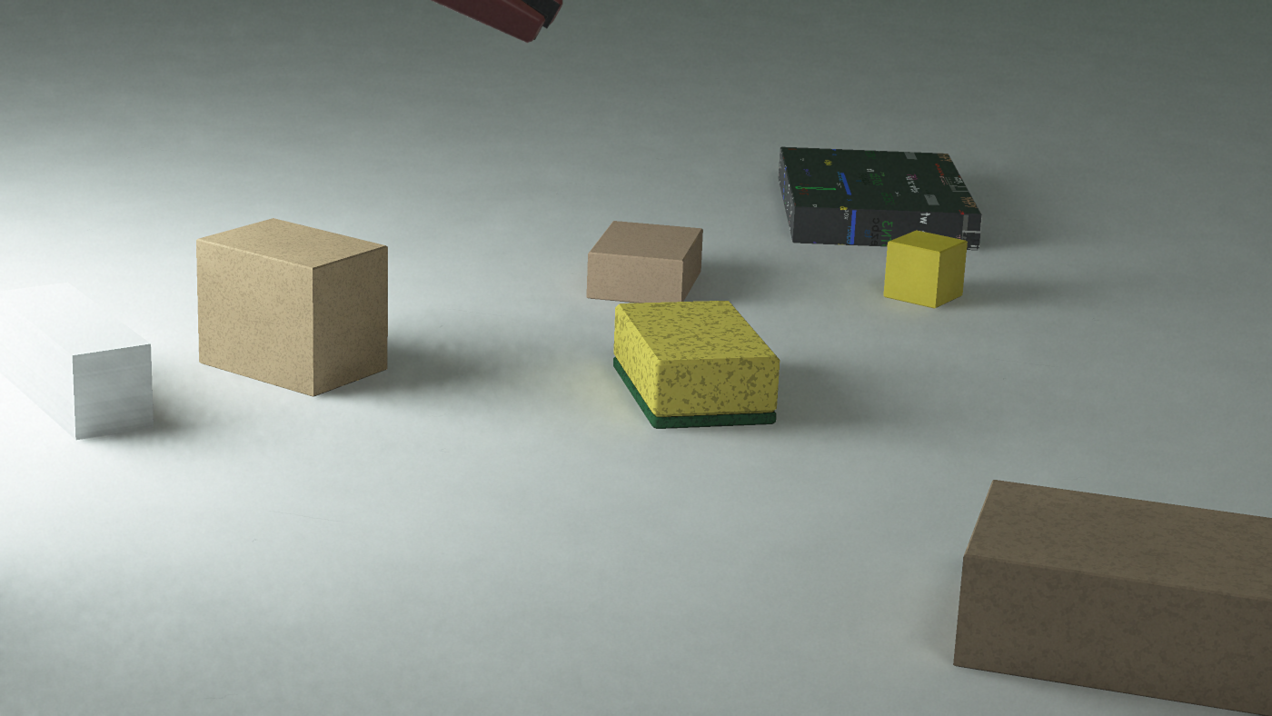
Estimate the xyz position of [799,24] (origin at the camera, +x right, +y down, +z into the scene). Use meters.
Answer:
(0.162, -0.330, 2.208)

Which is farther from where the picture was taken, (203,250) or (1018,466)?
(203,250)

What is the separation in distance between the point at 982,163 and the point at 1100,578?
34.34 inches

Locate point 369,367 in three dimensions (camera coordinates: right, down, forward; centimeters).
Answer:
(-13.8, 0.5, 115.7)

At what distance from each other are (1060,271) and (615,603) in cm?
58.7

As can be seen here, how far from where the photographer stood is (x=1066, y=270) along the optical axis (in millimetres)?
1403

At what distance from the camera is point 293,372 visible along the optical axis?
1.128 m

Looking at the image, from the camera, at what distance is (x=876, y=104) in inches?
73.30

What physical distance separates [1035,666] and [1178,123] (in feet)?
3.520

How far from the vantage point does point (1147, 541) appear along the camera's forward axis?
2.849 ft

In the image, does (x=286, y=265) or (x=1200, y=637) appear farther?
(x=286, y=265)

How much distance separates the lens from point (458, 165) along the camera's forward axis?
1600mm

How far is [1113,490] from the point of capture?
1.048 metres

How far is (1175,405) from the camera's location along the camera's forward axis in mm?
1166

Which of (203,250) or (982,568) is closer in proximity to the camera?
(982,568)

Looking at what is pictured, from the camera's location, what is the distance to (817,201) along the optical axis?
1.446 m

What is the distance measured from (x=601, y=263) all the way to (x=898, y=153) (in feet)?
1.205
